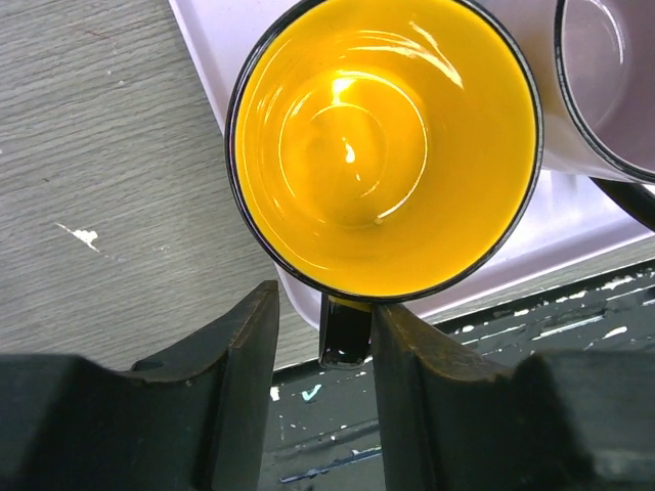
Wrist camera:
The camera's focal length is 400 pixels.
How long would a straight line from the surface at 266,376 to the surface at 626,50 be? [mm] Digits only. 214
I want the one farther from the camera, the surface at 83,220 or the surface at 364,249. surface at 83,220
Say the depth of the surface at 521,145. [mm] Digits only. 102
Which is closest to the camera between the surface at 3,281 and the surface at 462,46? surface at 462,46
hey which is further back, the surface at 266,376 or the surface at 626,50 surface at 626,50
how far the surface at 521,145 from the surface at 364,249
[mm] Digits only. 52
